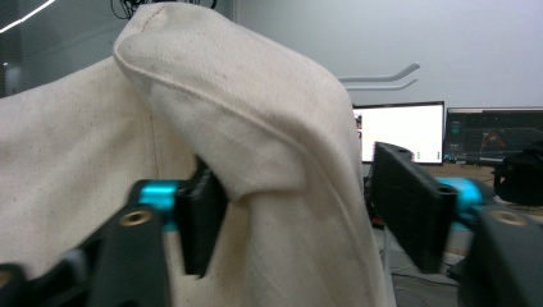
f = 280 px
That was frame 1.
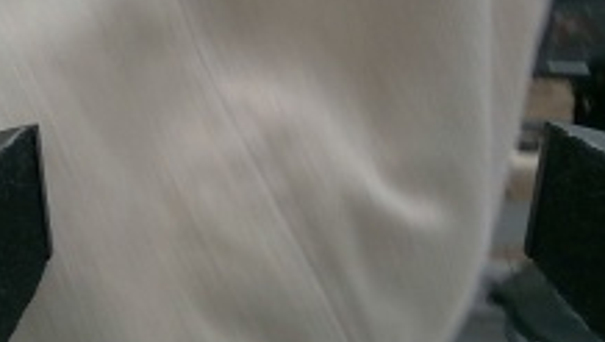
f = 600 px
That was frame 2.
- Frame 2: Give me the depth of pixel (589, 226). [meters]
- Approximately 0.09 m.
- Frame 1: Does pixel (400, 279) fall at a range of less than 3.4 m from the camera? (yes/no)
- Yes.
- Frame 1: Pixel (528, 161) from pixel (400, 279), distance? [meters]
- Approximately 1.03 m.
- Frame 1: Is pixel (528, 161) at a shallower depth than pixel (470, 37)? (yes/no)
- Yes.
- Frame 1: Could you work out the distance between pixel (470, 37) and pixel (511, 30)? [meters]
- Approximately 0.24 m.
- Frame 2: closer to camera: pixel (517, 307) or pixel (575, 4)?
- Pixel (517, 307).
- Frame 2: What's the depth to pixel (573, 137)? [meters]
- Approximately 0.10 m.
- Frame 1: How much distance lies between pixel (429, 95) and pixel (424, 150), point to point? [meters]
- Approximately 1.00 m.
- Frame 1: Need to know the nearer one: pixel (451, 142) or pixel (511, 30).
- Pixel (451, 142).
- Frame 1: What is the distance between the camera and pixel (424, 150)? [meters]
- Approximately 1.55 m.
